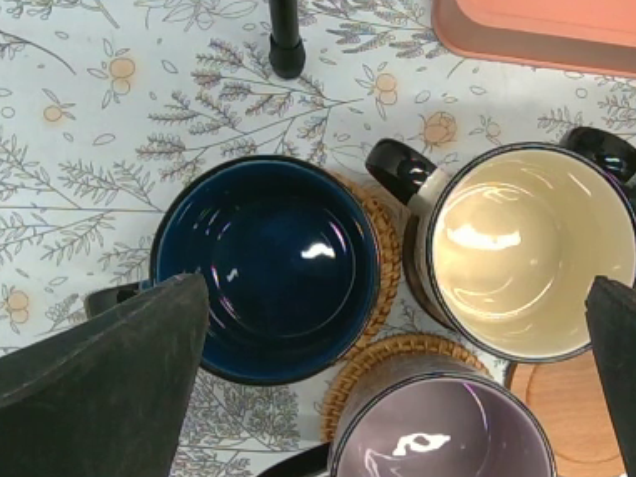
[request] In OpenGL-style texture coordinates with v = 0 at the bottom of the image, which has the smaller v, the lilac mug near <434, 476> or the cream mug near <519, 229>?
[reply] the lilac mug
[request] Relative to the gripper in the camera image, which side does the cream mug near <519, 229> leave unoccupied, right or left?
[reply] left
